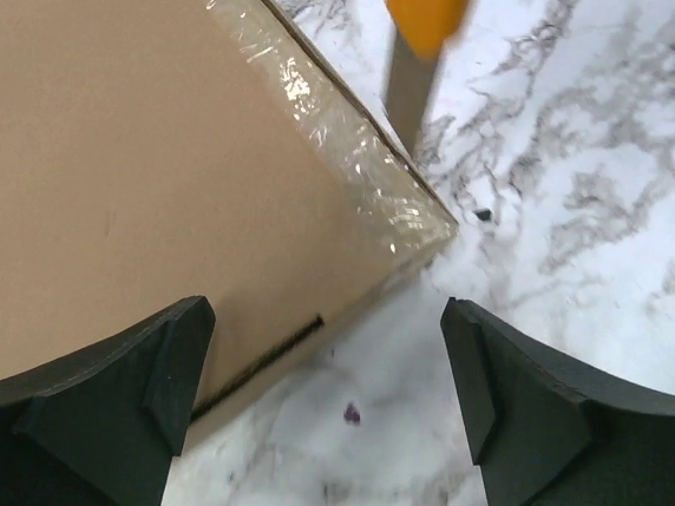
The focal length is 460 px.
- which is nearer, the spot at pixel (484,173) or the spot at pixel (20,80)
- The spot at pixel (20,80).
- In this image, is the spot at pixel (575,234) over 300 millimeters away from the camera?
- No.
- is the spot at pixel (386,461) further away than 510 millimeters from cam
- No.
